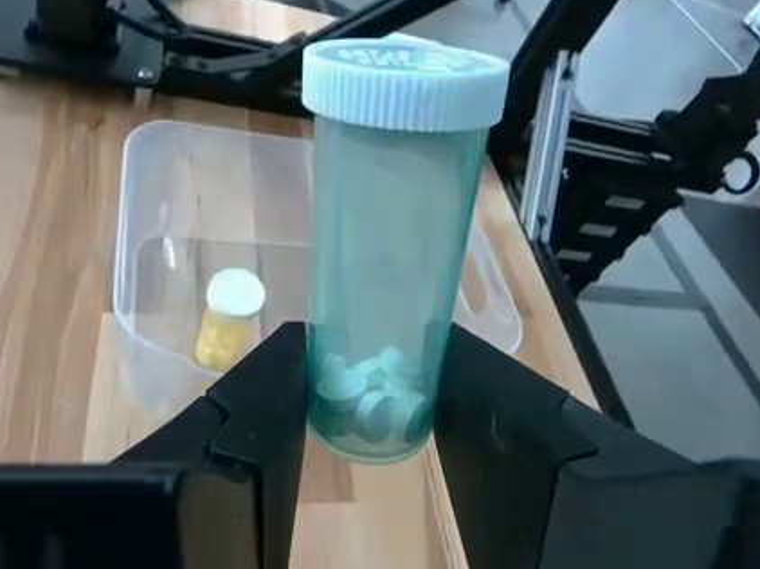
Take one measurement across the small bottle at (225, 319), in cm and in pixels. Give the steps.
Physical span ≈ 2.4 cm
Opposite edges: (203, 315), (256, 325)
Apparent span = √((256 - 203)² + (325 - 315)²) = 54 px
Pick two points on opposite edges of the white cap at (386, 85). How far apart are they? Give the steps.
Physical span ≈ 2.6 cm
Opposite edges: (303, 85), (506, 85)
Apparent span = 506 - 303 = 203 px
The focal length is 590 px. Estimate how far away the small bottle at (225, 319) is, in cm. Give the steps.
Distance = focal length × physical span / apparent span = 590 × 2.4 / 54 = 26.2 cm
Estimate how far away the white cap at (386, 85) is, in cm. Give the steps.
Distance = focal length × physical span / apparent span = 590 × 2.6 / 203 = 7.6 cm
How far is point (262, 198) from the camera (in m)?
0.397
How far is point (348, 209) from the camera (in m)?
0.080
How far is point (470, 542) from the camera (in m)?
0.082
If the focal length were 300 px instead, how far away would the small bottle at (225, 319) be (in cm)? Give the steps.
Distance = focal length × physical span / apparent span = 300 × 2.4 / 54 = 13.3 cm
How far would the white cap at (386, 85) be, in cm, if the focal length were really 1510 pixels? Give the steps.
Distance = focal length × physical span / apparent span = 1510 × 2.6 / 203 = 19.3 cm
